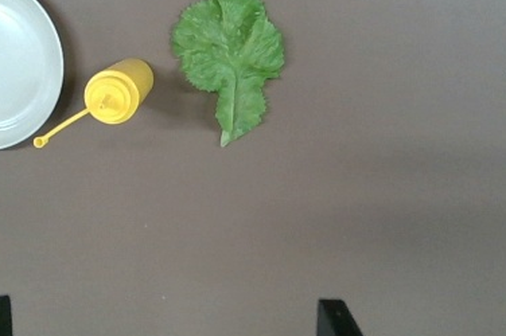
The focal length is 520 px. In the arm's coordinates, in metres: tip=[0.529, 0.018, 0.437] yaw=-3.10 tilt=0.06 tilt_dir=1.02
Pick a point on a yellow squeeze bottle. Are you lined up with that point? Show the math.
Yellow squeeze bottle: pixel (115, 92)
Spot straight below the gripper: (204, 109)
Gap right in the image ≈ -0.070 m
Gap up in the image ≈ 0.039 m
Image right, in the arm's axes = (cos(yaw), sin(yaw)) = (cos(-3.10), sin(-3.10)) = (-0.999, -0.042)
Image up, in the arm's axes = (-sin(yaw), cos(yaw)) = (0.042, -0.999)
Move = gap right × image right + gap up × image up = -0.070 × (-0.999, -0.042) + 0.039 × (0.042, -0.999) = (0.072, -0.036) m
Target = tip + move = (0.529, 0.018) + (0.072, -0.036) = (0.601, -0.018) m
Distance to move = √(0.072² + (-0.036)²) = 0.080 m
Lined up (within 0.02 m)? 0.080 ≥ 0.02, so no
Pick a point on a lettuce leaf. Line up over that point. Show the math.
Lettuce leaf: pixel (225, 42)
Spot straight below the gripper: (204, 109)
Gap right in the image ≈ 0.024 m
Gap up in the image ≈ 0.076 m
Image right, in the arm's axes = (cos(yaw), sin(yaw)) = (cos(-3.10), sin(-3.10)) = (-0.999, -0.042)
Image up, in the arm's axes = (-sin(yaw), cos(yaw)) = (0.042, -0.999)
Move = gap right × image right + gap up × image up = 0.024 × (-0.999, -0.042) + 0.076 × (0.042, -0.999) = (-0.021, -0.077) m
Target = tip + move = (0.529, 0.018) + (-0.021, -0.077) = (0.508, -0.059) m
Distance to move = √((-0.021)² + (-0.077)²) = 0.080 m
Lined up before moving (within 0.02 m)? 0.080 ≥ 0.02, so no
